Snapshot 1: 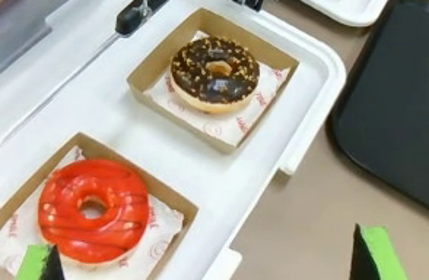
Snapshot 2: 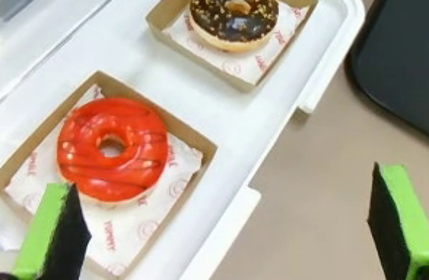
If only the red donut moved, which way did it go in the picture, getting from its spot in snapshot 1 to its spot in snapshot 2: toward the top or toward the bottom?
toward the top
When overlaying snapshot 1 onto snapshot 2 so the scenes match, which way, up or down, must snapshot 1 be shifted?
up
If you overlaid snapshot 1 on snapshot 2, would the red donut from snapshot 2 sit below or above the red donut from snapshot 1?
above
